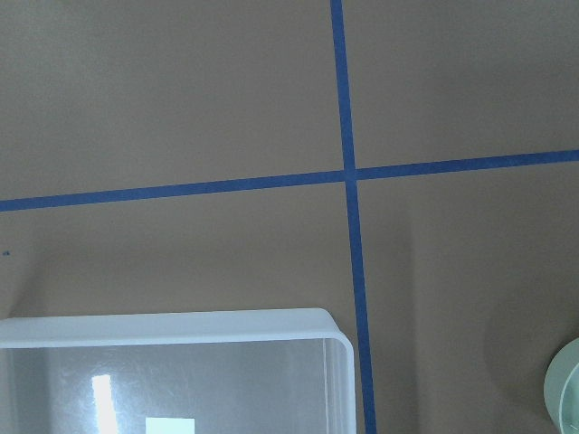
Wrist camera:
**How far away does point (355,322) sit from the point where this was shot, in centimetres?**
37.2 centimetres

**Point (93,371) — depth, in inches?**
15.1 inches

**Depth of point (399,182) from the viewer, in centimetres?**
36.6 centimetres

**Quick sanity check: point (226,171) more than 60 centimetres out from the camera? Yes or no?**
no

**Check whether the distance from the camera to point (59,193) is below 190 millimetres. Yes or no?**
no

